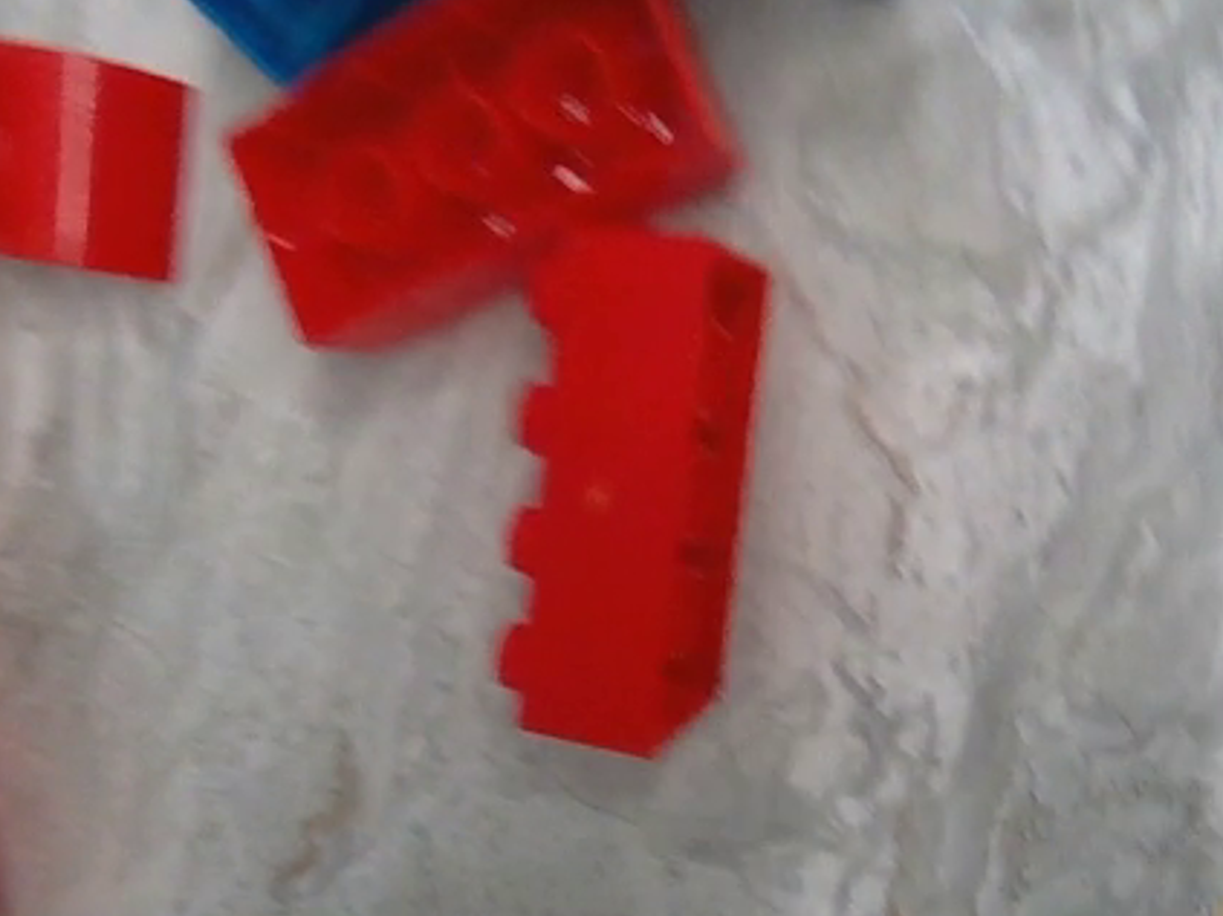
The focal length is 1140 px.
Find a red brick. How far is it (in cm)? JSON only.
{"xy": [631, 492], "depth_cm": 13.8}
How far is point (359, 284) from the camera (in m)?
0.153
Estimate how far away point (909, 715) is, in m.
0.163
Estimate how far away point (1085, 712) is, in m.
0.156
